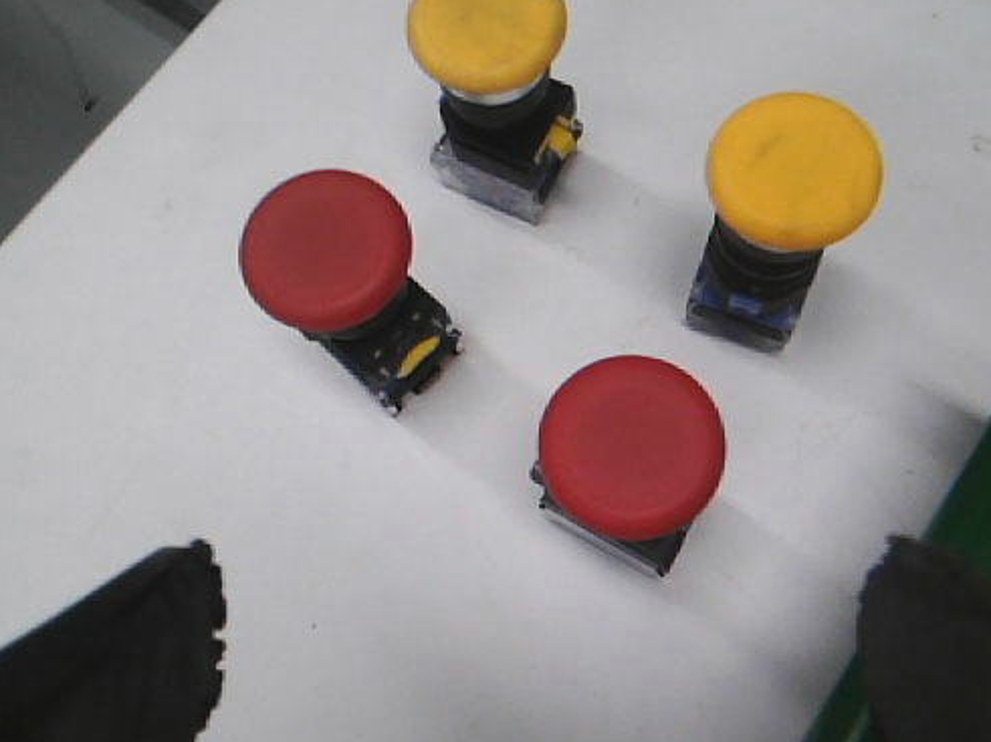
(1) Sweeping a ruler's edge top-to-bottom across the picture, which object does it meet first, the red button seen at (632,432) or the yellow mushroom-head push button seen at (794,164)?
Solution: The yellow mushroom-head push button.
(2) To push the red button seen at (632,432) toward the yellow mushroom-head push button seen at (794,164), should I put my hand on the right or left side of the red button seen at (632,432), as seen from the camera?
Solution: Left.
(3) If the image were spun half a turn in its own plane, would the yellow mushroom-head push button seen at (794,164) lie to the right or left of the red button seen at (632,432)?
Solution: Left.
